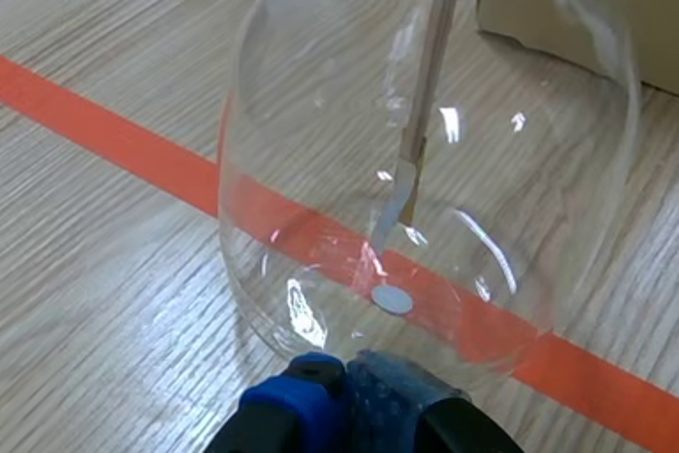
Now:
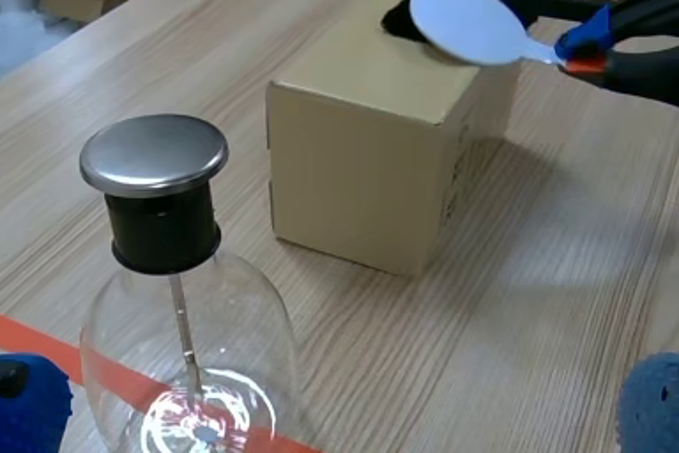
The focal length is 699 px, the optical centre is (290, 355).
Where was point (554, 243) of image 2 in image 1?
out of view
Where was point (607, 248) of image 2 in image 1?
out of view
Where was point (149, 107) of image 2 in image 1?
out of view
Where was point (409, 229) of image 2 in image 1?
out of view
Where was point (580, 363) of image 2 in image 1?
out of view
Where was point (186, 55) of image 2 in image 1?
out of view
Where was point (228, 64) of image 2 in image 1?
out of view
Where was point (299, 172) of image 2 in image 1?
out of view
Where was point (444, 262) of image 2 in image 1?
out of view
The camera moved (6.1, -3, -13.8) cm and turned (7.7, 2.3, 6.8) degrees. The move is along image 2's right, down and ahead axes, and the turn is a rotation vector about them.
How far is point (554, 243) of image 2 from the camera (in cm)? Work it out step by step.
Same point in image 1: out of view, so can't triangulate
Depth ≈ 42.7 cm
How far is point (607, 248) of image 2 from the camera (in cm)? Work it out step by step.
Same point in image 1: out of view, so can't triangulate
Depth ≈ 42.1 cm
